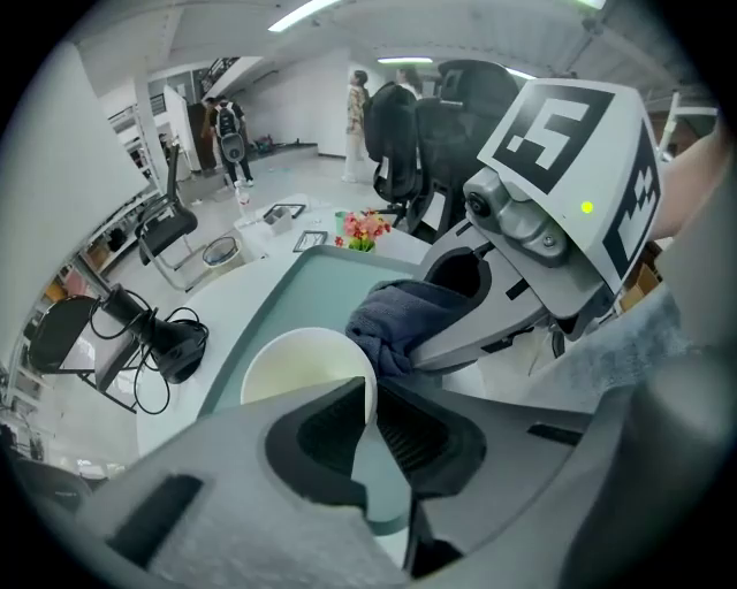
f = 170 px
Which of the two, the surface at (351, 171) or the surface at (336, 374), is further from the camera?

the surface at (351, 171)

How far off is the surface at (401, 184) from whoever took this picture?

1.177 metres

Give me the difference in range between the surface at (289, 160) and the surface at (453, 361), the first being farther.

3.088 metres

Estimate the camera's range to the surface at (389, 328).

0.115 metres

Range to the surface at (413, 176)?

1.110 metres

